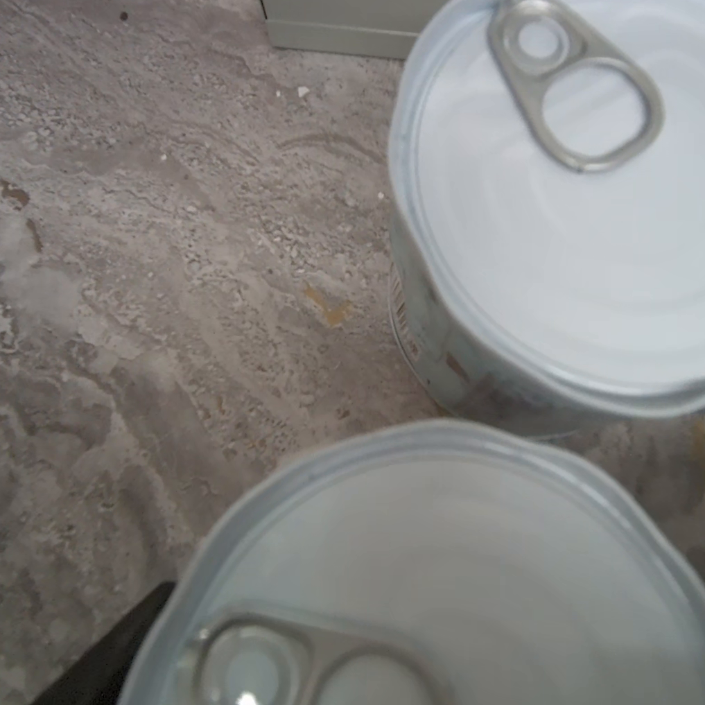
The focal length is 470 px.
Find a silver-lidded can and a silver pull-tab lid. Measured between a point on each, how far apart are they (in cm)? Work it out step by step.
Silver-lidded can: pixel (640, 220), depth ≈ 7.1 cm
Silver pull-tab lid: pixel (533, 62), depth ≈ 7.6 cm
Difference in the image plane ≈ 3.0 cm
Depth difference = 7.6 - 7.1 = 0.5 cm
Total distance = sqrt(difference in the image plane^2 + depth difference^2) = sqrt(3.0^2 + 0.5^2) = 3.0 cm
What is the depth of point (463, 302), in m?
0.066
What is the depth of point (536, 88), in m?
0.075
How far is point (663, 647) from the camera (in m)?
0.061
